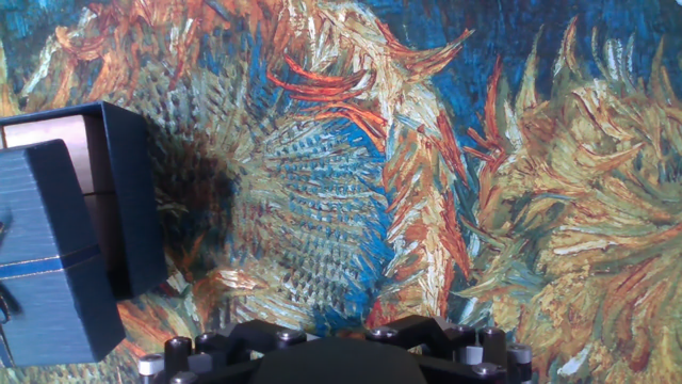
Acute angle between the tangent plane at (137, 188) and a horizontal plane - 89 degrees
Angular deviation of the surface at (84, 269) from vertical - 18 degrees
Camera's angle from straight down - 1 degree
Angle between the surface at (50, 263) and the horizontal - 16 degrees
